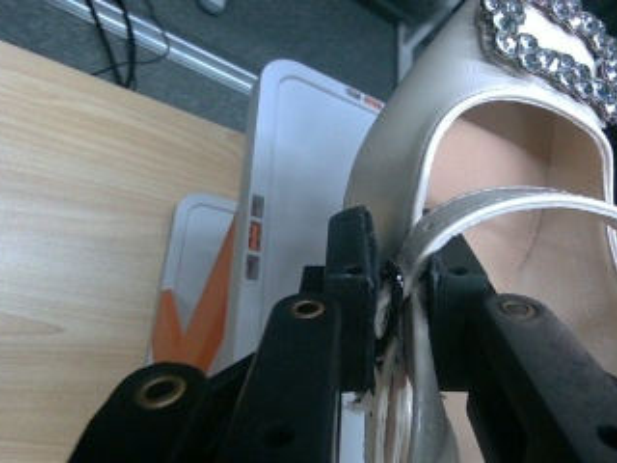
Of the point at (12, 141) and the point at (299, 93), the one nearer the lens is the point at (299, 93).
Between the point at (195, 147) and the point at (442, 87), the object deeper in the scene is the point at (195, 147).
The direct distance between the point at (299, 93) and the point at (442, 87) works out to 12 cm.
